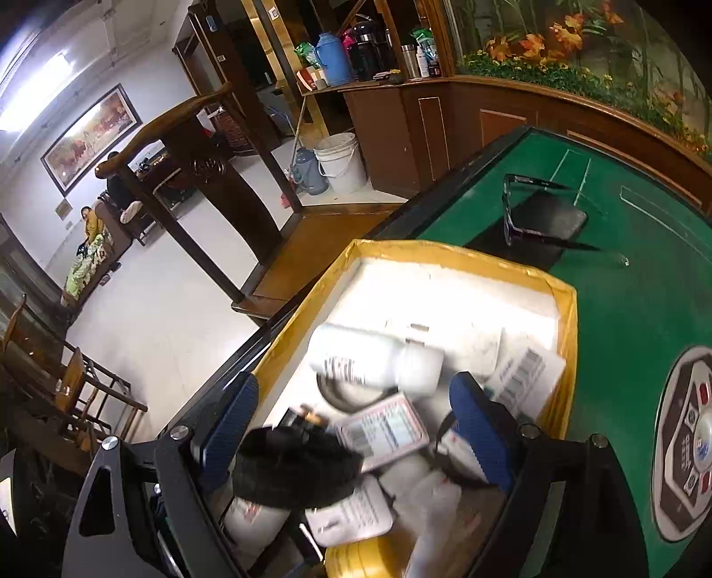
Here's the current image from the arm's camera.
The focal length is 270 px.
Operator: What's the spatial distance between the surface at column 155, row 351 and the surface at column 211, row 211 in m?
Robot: Somewhere around 1.607 m.
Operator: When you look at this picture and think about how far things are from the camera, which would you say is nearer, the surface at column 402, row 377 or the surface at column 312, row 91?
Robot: The surface at column 402, row 377 is nearer.
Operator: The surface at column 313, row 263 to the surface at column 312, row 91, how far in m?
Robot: I get 1.395 m.
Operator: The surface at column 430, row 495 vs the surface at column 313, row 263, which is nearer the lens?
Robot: It's the surface at column 430, row 495.
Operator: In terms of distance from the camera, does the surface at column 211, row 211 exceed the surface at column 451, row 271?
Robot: yes
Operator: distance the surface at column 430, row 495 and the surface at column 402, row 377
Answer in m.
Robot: About 0.069 m.
